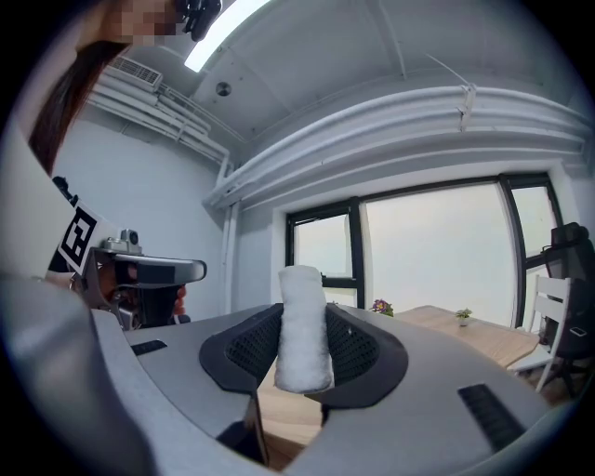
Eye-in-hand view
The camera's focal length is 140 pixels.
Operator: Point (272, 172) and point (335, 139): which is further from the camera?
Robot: point (272, 172)
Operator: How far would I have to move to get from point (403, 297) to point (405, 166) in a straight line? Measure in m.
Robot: 1.182
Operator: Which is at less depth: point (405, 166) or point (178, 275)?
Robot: point (178, 275)
